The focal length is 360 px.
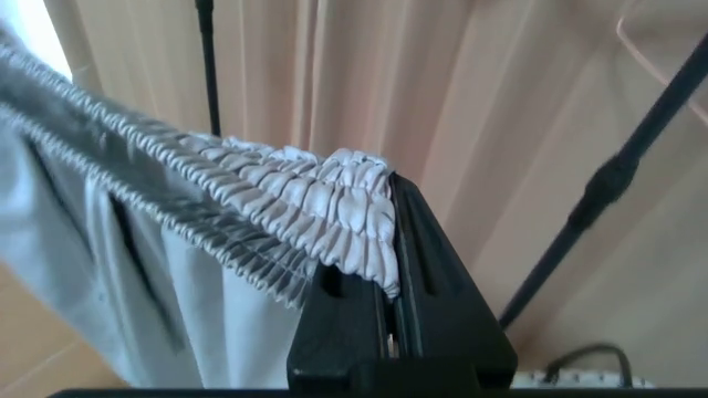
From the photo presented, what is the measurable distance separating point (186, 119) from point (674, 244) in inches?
47.60

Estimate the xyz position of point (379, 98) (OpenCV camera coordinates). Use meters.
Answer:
(0.053, -0.202, 0.716)

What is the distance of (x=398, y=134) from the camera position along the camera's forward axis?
2.501 ft

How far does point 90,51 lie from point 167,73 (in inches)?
18.33

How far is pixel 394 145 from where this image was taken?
77.7 cm

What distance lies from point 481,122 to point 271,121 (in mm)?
577

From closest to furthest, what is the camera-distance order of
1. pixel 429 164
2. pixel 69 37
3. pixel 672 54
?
pixel 672 54, pixel 429 164, pixel 69 37

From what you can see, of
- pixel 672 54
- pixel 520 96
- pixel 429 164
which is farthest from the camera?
pixel 429 164

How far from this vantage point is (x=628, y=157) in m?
0.35

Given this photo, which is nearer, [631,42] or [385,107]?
[631,42]

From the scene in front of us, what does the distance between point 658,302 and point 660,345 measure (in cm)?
11.0

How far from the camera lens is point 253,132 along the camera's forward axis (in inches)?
39.81

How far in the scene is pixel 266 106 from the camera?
0.94m

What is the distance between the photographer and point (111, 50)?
113.3 cm

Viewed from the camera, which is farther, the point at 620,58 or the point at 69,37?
the point at 69,37

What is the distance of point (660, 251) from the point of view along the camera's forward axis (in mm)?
584

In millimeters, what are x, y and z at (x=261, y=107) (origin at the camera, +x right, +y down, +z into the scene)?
(-245, -248, 960)

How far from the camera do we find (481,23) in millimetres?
542

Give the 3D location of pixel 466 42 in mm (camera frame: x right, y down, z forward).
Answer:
(181, -254, 576)

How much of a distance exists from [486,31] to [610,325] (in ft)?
2.01

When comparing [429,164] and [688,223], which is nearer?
[688,223]

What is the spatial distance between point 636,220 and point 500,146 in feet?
0.81

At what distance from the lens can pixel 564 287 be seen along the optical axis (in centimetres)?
72.7
